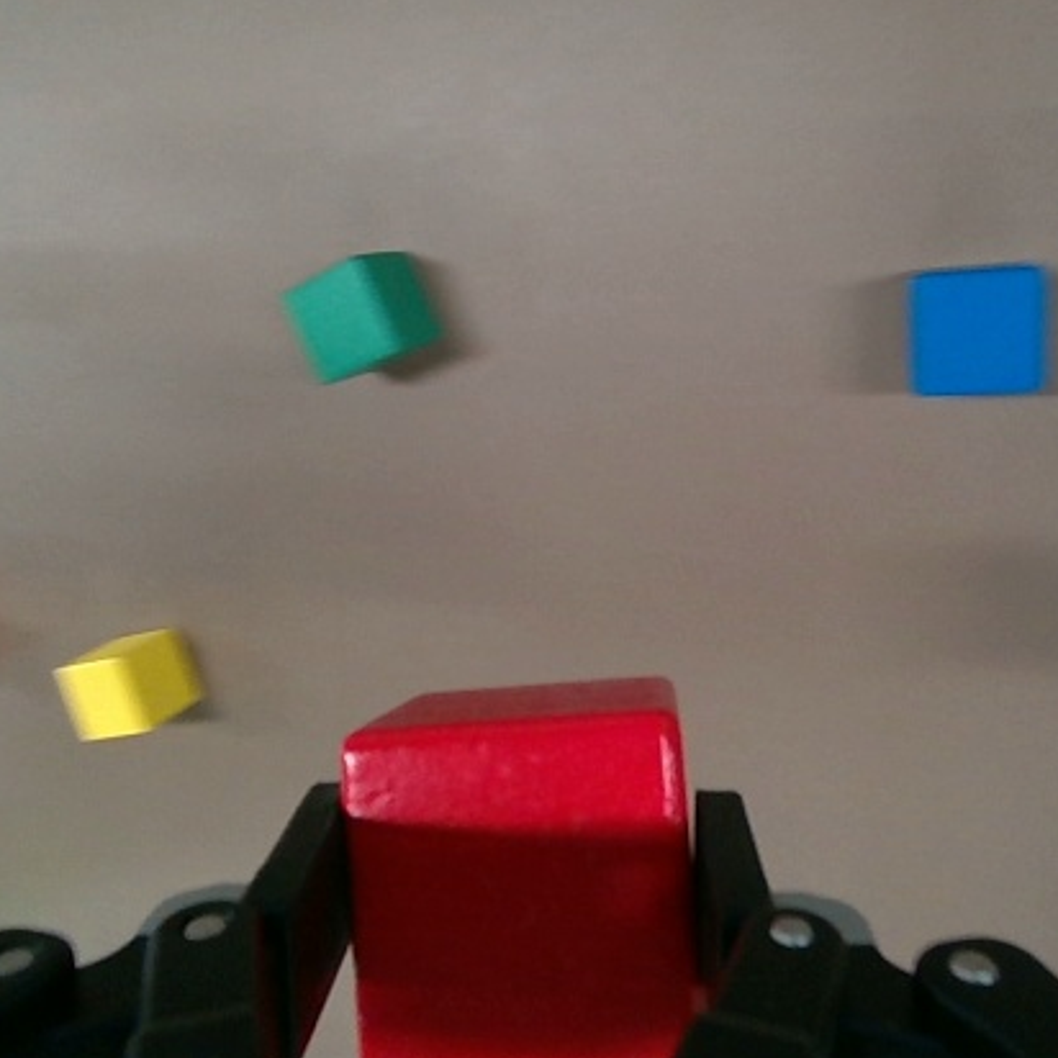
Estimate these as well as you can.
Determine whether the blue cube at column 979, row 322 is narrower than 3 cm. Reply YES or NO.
NO.
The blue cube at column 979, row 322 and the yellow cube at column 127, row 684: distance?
51.1 cm.
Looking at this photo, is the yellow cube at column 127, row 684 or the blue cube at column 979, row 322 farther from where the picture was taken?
The yellow cube.
